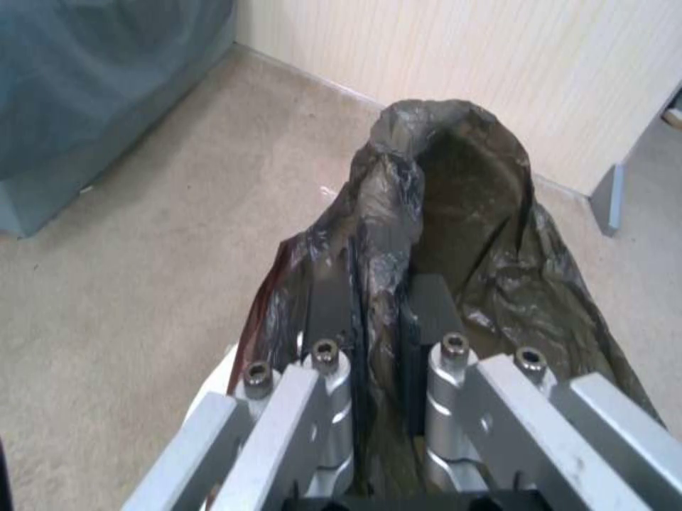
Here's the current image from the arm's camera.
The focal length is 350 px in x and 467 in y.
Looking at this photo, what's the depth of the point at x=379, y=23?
97.7 cm
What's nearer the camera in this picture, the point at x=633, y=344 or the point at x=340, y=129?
the point at x=633, y=344
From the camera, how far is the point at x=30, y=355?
44.1 cm
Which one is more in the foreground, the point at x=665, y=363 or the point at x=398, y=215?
the point at x=398, y=215
